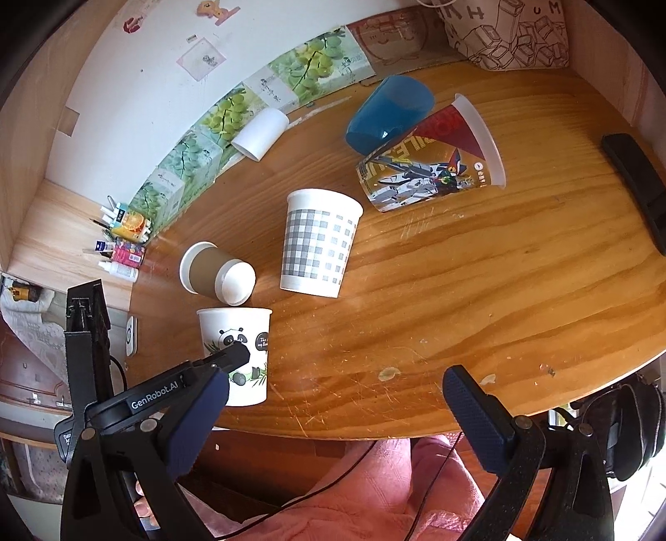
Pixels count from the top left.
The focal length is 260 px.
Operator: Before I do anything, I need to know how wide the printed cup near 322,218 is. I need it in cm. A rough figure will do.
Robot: It measures about 6 cm.
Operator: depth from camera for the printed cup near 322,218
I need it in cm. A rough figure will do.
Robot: 20 cm or so.
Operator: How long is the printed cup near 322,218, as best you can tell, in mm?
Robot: About 85 mm, I think.
